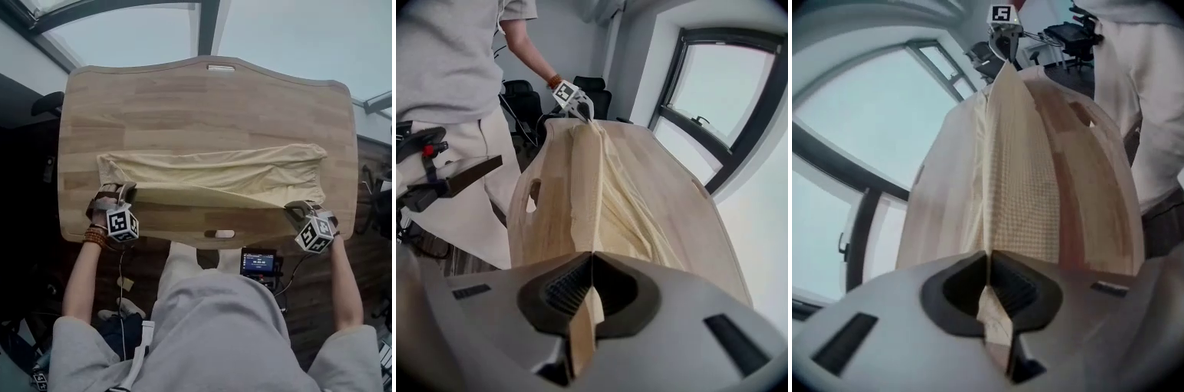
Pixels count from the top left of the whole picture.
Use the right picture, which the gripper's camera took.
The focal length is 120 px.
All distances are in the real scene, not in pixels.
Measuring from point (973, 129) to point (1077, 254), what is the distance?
19.47 inches

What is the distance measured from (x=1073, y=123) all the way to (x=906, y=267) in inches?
26.38

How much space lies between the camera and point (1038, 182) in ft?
0.598

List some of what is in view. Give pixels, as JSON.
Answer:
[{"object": "cloth", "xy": [1020, 152]}]

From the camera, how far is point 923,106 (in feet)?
3.100

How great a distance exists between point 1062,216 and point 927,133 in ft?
4.200

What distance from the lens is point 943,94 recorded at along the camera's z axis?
120.0cm

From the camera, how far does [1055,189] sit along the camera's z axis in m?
0.179

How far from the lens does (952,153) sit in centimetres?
43.0

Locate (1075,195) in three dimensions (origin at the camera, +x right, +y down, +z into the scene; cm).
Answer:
(14.5, 0.0, 16.6)

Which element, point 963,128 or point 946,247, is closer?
point 946,247

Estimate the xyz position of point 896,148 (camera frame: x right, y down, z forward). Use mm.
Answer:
(-727, -381, 732)

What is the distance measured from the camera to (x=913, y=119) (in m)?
0.856

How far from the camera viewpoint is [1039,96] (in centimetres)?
31.0

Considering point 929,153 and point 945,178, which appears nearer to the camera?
point 945,178

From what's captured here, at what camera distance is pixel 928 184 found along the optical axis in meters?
0.442

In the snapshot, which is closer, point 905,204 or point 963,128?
point 963,128

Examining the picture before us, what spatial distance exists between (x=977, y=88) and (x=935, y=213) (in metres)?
2.735
